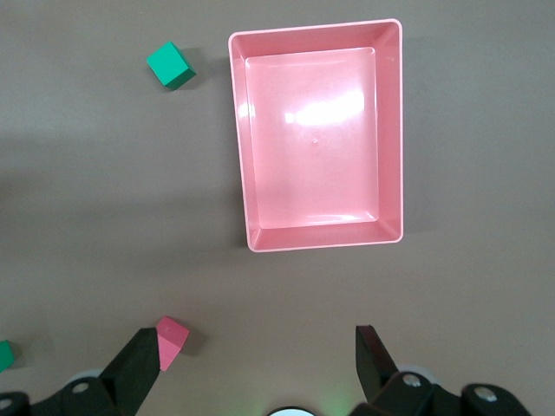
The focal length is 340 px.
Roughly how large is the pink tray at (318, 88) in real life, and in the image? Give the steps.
Real size: about 31.9 cm
Edges: (314, 26), (332, 245)
Size in pixels = sqrt((332 - 314)^2 + (245 - 26)^2) = 220 px
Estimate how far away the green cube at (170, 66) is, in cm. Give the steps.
Real size: about 5.1 cm
Edges: (157, 76), (184, 57)
Size in pixels = sqrt((184 - 157)^2 + (76 - 57)^2) = 33 px
Depth = focal length * real size / size in pixels = 340 * 5.1 / 33 = 52.5 cm
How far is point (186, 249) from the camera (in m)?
0.628
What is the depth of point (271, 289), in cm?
64.0
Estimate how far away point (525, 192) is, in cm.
58.8
